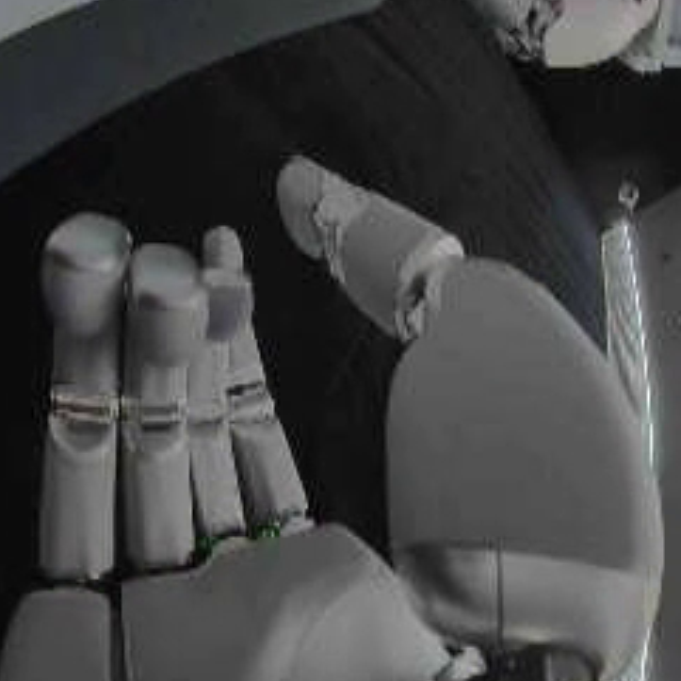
Query: how about the spot at (439, 32), is it farther than 4 ft from the camera
Answer in JSON.
Result: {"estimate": true}
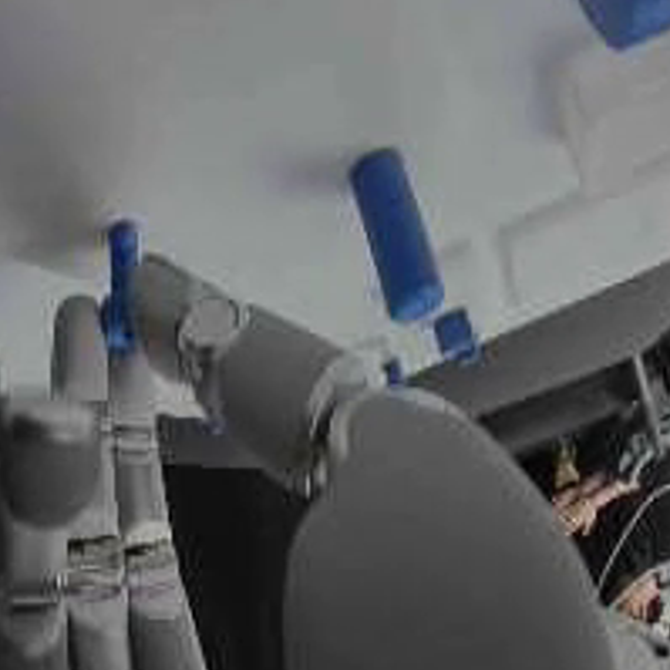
Query: how about the spot at (584, 274), is it farther than 2 ft from the camera
Answer in JSON.
Result: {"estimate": false}
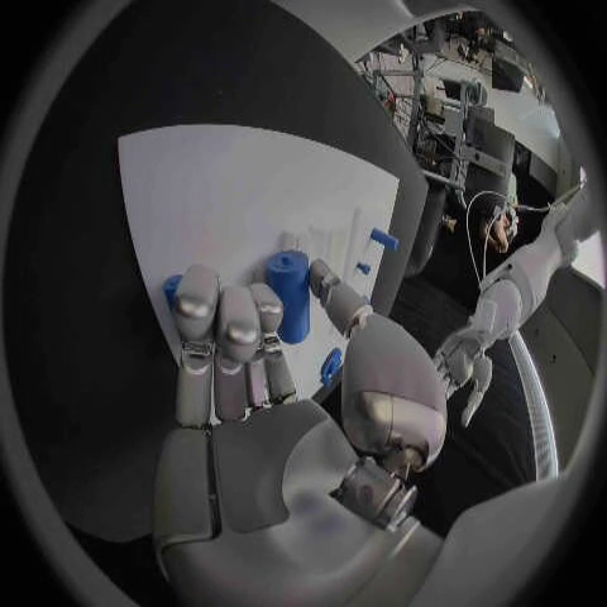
Query: how about the blue cylinder at (290, 295), is it farther than 0.2 ft from the camera
Answer in JSON.
Result: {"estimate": true}
